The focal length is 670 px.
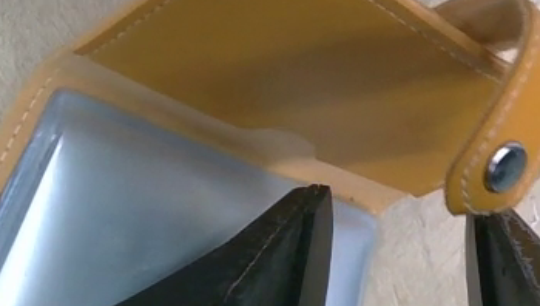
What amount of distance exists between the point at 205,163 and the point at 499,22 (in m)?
0.08

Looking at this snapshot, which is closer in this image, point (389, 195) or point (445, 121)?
point (445, 121)

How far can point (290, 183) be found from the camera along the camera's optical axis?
6.99 inches

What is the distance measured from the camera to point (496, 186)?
109mm

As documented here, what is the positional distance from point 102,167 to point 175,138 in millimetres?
16

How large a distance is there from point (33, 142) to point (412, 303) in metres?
0.13

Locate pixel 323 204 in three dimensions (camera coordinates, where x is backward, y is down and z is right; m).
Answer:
(-0.135, 0.010, 0.011)

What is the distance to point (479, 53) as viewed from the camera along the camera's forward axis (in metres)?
0.13

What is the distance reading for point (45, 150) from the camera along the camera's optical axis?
0.496 feet

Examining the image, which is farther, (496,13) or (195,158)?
(195,158)

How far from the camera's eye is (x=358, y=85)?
138 mm

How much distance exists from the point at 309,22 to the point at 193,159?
0.06 metres

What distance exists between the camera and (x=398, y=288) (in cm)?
21.9

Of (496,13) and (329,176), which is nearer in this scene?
(496,13)

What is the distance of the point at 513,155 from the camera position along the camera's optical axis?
4.28 inches

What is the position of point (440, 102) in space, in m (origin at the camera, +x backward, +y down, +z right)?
(-0.142, -0.011, 0.037)

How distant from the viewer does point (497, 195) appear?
110 millimetres
